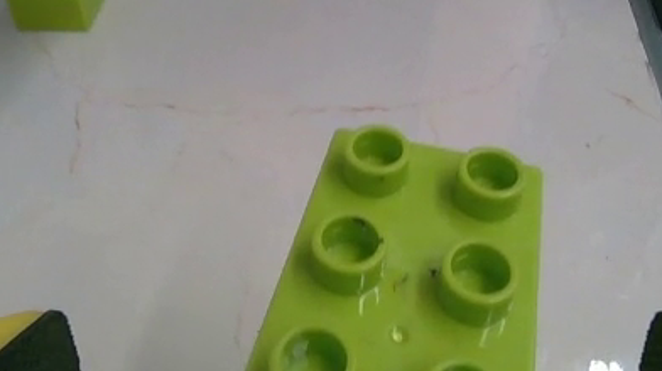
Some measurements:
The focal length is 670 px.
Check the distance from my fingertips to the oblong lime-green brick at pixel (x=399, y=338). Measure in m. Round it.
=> roughly 0.02 m
